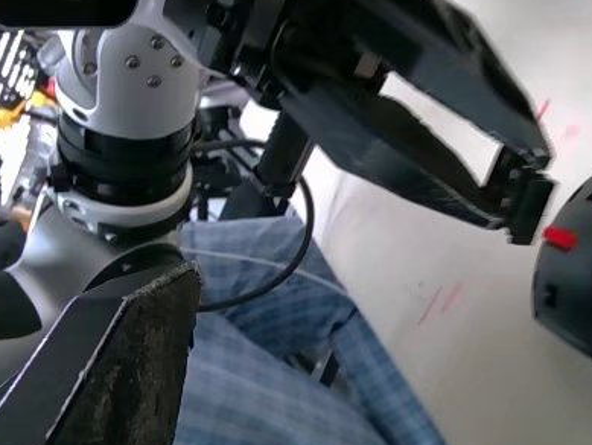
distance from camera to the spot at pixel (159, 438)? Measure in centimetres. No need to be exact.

~8 cm.

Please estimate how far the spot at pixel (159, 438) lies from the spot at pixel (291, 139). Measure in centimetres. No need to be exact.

~11 cm.

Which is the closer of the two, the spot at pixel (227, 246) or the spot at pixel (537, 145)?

The spot at pixel (537, 145).

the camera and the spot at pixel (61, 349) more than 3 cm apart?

Yep.

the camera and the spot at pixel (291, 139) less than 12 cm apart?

Nope.

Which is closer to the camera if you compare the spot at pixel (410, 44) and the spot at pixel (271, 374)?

The spot at pixel (410, 44).

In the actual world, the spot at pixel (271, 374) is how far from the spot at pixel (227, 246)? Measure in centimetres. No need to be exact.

~18 cm.

